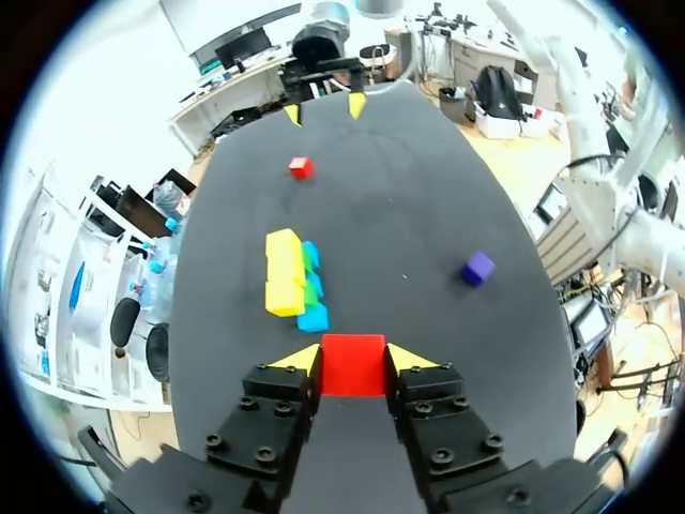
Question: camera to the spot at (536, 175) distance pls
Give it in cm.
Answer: Estimated at 117.4 centimetres.

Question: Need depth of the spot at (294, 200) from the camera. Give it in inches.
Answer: The depth is 15.4 inches.

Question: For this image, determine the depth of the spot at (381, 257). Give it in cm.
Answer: I'd estimate 31.3 centimetres.

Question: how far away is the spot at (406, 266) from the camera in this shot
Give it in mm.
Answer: Somewhere near 301 millimetres.

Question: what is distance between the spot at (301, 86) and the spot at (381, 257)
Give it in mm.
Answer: About 319 millimetres apart.

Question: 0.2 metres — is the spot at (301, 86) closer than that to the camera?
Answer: No.

